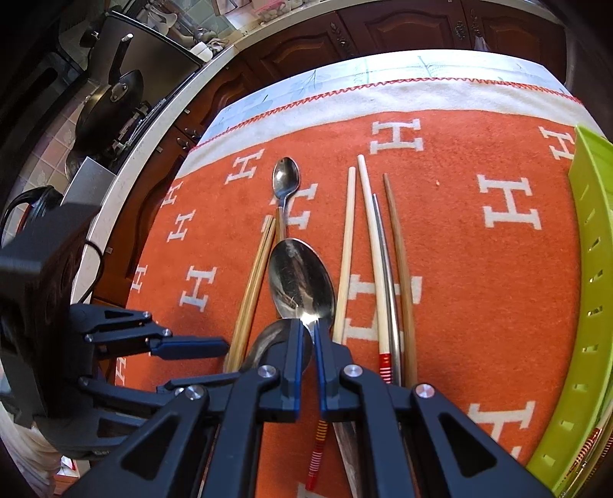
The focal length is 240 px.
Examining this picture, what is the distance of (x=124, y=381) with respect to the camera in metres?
0.24

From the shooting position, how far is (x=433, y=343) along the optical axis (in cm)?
10.9

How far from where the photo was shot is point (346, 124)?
202mm

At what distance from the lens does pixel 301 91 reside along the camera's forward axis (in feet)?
0.93

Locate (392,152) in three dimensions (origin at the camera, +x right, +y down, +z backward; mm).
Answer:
(69, -90, -165)

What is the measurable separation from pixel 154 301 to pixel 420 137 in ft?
1.11

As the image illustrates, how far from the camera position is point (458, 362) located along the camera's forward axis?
0.10 m

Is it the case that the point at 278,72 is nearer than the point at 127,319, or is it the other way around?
the point at 127,319

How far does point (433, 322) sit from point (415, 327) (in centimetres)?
1.0

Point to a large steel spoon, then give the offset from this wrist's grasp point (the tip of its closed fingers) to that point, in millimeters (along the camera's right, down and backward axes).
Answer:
(301, 279), offset (-5, -27, -12)

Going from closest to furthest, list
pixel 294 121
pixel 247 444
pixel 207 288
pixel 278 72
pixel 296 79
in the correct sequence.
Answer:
pixel 247 444
pixel 207 288
pixel 294 121
pixel 296 79
pixel 278 72

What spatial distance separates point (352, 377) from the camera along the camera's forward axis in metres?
0.07

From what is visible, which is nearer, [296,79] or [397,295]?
[397,295]

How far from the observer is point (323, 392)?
0.07m

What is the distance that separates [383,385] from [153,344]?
148 mm

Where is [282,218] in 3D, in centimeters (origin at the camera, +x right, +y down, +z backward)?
(-2.0, -3.6, -18.7)

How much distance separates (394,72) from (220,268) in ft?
1.05

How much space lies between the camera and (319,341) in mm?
101
